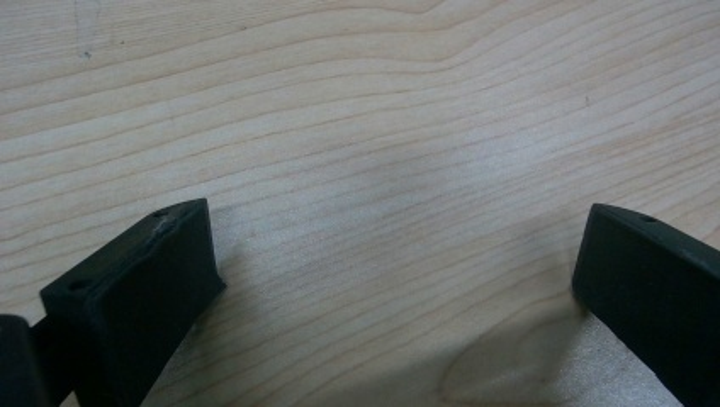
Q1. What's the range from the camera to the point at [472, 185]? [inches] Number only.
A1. 4.3

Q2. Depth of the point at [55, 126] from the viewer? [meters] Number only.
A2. 0.118

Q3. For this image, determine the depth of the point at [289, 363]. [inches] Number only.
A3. 3.5

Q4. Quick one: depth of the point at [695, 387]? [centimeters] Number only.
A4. 6.0

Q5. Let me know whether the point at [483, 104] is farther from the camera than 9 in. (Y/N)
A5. N.

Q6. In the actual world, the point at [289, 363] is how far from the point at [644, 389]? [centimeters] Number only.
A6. 8.4

